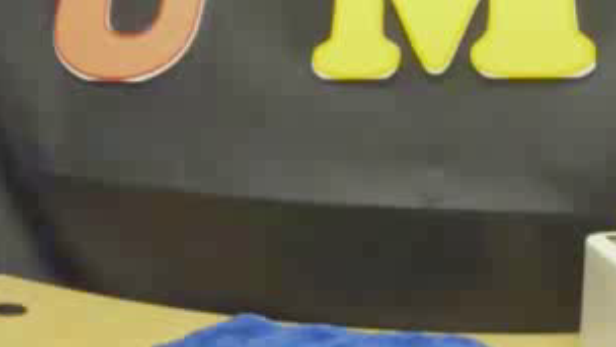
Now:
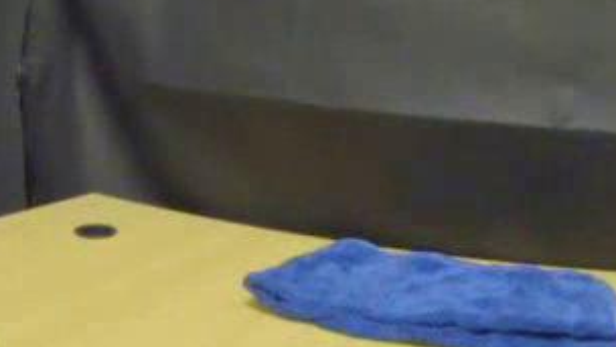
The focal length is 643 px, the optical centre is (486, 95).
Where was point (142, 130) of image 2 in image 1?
[42, 216]
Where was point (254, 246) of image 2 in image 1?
[157, 322]
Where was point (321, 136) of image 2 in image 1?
[211, 219]
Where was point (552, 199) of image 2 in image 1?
[427, 271]
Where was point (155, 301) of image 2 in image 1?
out of view
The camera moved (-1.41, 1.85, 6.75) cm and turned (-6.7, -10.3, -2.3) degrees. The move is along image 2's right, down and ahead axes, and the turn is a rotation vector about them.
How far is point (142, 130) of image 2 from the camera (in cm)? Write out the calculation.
Same point in image 1: (42, 216)
Lens distortion: too large to triangulate
Depth ~ 85.7 cm
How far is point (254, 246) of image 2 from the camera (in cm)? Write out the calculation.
Same point in image 1: (157, 322)
Lens distortion: too large to triangulate
Depth ~ 71.1 cm
